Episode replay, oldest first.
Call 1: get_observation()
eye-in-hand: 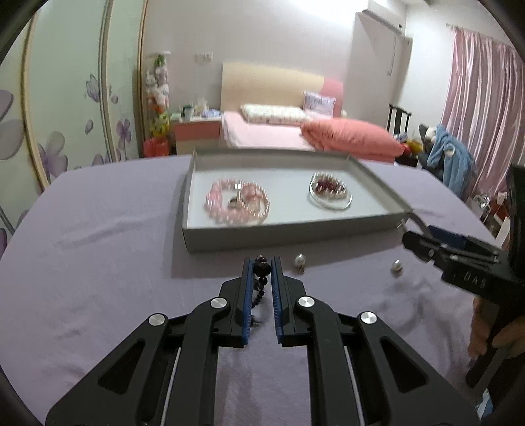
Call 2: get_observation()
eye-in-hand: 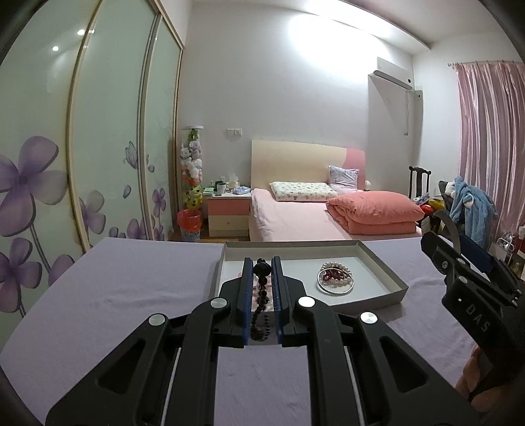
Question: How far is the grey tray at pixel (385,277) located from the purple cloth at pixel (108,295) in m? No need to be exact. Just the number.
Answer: 0.5

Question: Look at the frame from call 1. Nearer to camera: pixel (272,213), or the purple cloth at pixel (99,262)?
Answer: purple cloth at pixel (99,262)

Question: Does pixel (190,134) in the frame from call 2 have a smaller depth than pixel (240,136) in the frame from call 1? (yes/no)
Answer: No

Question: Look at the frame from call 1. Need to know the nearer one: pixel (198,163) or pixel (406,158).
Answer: pixel (198,163)

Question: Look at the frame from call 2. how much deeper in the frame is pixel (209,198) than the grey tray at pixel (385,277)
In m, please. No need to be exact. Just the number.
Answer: 1.6

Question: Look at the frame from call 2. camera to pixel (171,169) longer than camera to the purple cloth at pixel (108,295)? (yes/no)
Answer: Yes

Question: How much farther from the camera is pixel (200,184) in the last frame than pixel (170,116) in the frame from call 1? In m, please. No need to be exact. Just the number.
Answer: 0.5

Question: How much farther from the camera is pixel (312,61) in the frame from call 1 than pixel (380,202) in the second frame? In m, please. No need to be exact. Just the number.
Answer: 0.5

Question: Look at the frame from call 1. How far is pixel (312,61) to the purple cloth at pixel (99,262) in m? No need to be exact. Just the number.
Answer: 2.5

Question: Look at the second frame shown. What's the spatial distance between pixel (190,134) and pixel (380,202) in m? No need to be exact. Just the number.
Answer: 1.9

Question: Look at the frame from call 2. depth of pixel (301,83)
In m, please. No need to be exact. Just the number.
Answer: 2.0

